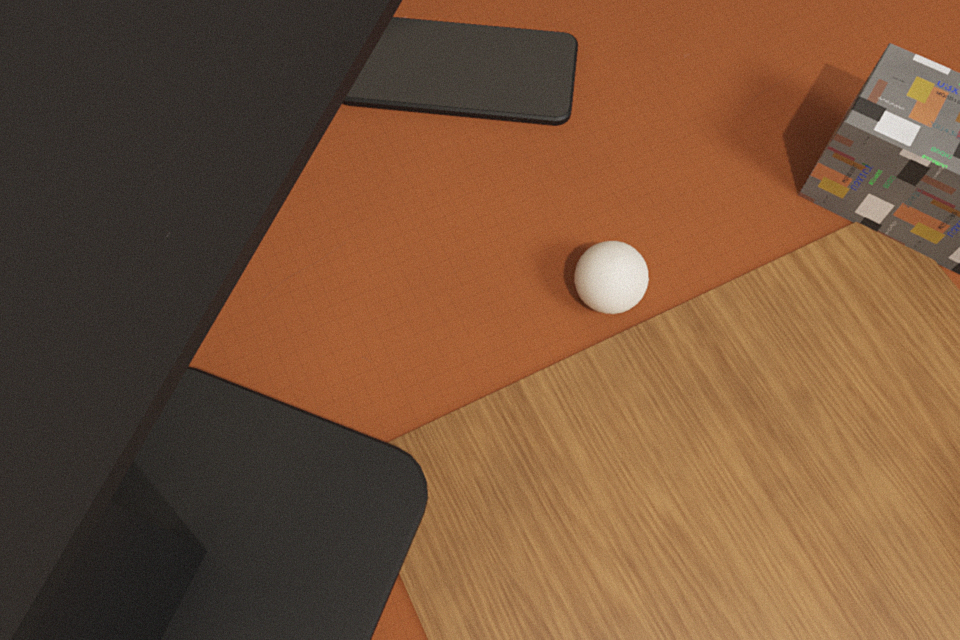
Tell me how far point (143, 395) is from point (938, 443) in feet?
1.275

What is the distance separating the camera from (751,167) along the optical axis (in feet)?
1.658

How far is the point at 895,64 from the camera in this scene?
0.447 meters

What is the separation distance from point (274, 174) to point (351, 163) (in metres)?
0.205

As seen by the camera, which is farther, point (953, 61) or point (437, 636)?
point (953, 61)

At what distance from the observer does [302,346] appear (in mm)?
457

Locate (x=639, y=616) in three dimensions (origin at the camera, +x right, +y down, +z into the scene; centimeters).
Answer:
(7.7, 14.3, 39.3)

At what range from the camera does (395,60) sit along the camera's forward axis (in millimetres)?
533

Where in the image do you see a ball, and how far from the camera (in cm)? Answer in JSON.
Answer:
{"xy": [611, 277], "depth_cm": 43.1}

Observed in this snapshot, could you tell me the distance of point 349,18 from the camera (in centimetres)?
32.4

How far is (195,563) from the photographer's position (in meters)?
0.389

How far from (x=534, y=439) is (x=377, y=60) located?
0.892ft

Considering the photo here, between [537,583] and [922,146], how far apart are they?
0.299 m

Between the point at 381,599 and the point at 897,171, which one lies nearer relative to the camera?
the point at 381,599

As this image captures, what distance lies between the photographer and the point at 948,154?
0.421 metres

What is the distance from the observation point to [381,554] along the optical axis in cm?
39.7

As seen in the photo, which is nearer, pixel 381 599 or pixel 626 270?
pixel 381 599

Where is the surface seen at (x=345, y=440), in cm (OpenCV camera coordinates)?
(-7.0, 6.2, 42.1)
